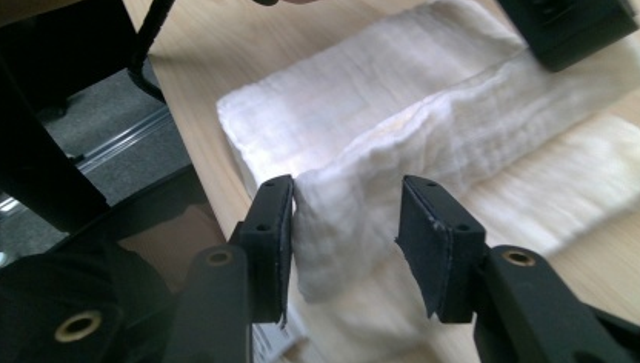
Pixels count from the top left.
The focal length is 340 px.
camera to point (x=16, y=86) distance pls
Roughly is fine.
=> ~296 millimeters.
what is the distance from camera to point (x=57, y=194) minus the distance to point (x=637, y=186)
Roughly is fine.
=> ~244 millimeters.
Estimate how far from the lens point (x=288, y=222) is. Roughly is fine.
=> ~87 millimeters.
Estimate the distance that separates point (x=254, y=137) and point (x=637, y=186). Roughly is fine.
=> ~157 millimeters.
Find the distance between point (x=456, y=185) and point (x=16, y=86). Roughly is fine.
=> ~376 millimeters.
